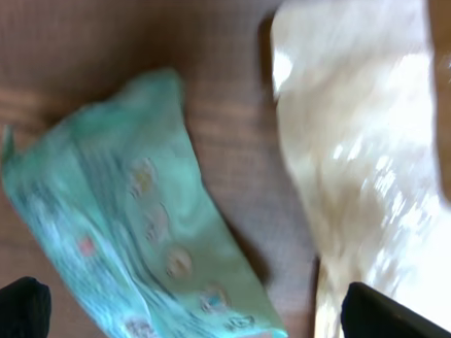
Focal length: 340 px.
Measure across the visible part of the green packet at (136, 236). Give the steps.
Physical span ≈ 6.6 cm
Endpoints: (57, 270), (213, 205)
Span in the image = √((213 - 57)² + (270 - 205)²) = 169 px
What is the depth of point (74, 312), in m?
0.176
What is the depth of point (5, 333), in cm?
8.0
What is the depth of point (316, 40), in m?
0.104
